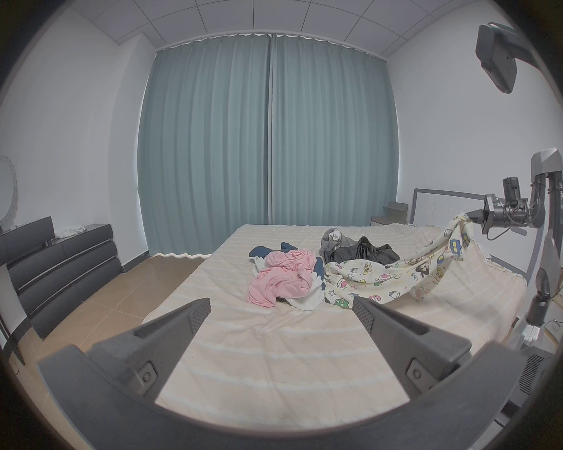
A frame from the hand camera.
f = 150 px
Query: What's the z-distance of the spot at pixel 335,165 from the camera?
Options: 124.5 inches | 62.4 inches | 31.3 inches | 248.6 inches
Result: 62.4 inches
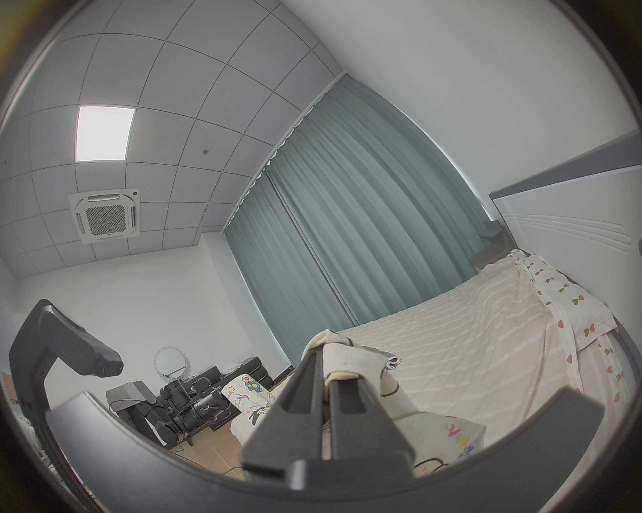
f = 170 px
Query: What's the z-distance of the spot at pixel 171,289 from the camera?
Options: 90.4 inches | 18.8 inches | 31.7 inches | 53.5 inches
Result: 90.4 inches
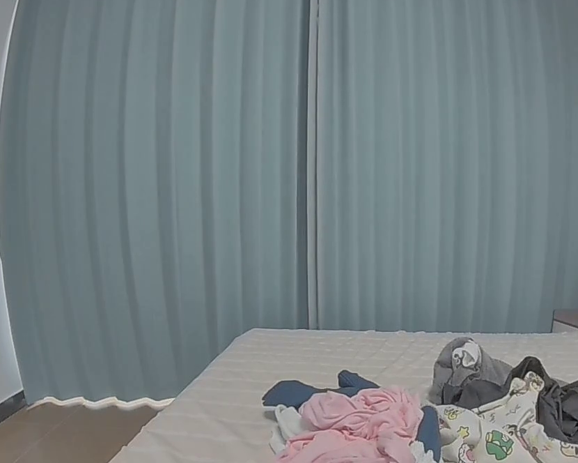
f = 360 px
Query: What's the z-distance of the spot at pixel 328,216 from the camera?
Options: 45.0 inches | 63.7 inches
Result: 63.7 inches
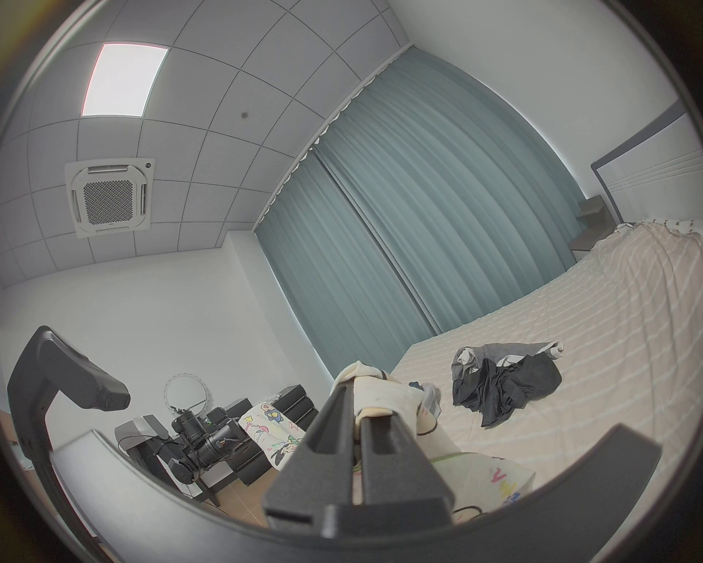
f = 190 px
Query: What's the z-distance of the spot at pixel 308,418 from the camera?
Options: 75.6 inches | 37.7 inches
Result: 75.6 inches
